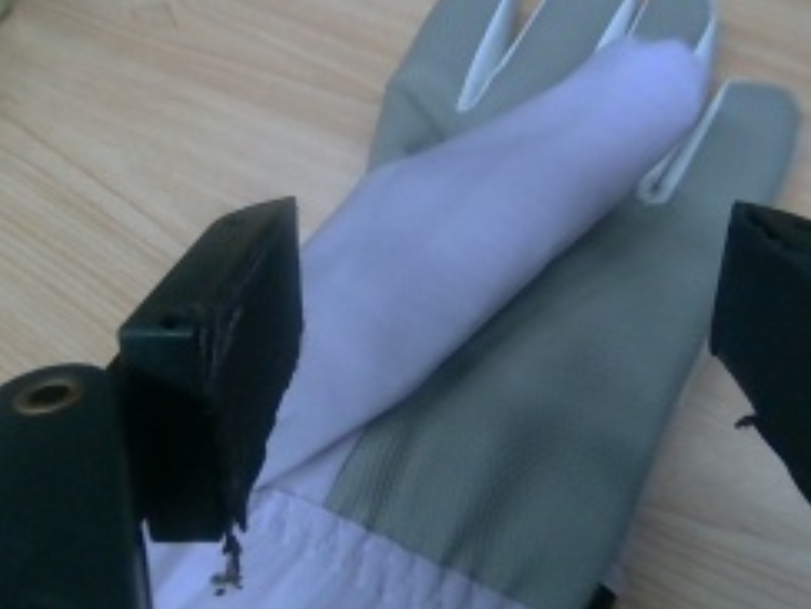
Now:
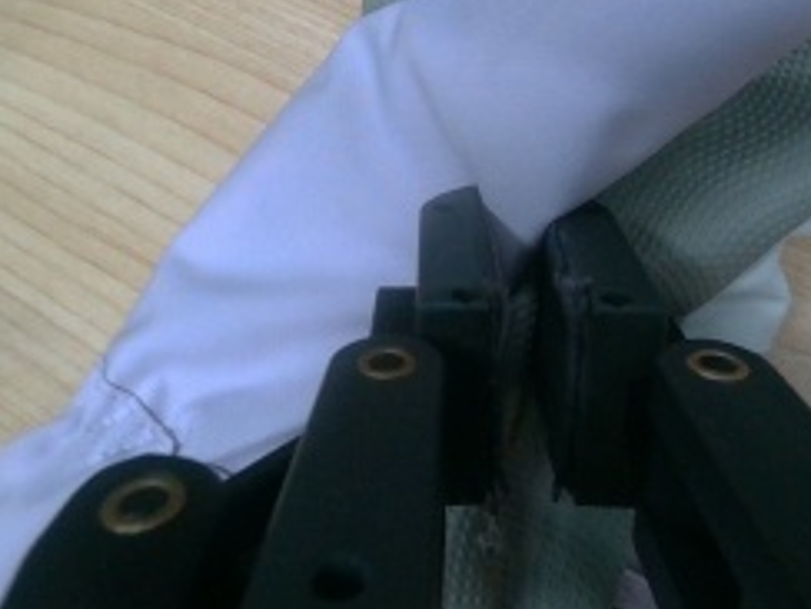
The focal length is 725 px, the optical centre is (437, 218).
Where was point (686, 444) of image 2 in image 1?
on the gripper
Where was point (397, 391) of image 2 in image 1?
on the gripper
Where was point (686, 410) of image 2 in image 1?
on the gripper
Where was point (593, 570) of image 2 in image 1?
out of view
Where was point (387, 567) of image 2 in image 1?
on the gripper
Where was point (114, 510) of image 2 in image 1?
on the gripper
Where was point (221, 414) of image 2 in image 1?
out of view
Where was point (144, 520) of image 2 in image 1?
on the gripper
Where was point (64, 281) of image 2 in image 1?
out of view
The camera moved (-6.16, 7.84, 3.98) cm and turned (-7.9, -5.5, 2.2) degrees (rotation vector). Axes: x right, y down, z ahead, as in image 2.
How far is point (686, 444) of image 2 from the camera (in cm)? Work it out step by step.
Match in image 1: it moves with the camera, so can't triangulate
Depth ≈ 6.2 cm
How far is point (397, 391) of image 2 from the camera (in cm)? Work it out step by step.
Match in image 1: it moves with the camera, so can't triangulate
Depth ≈ 6.6 cm
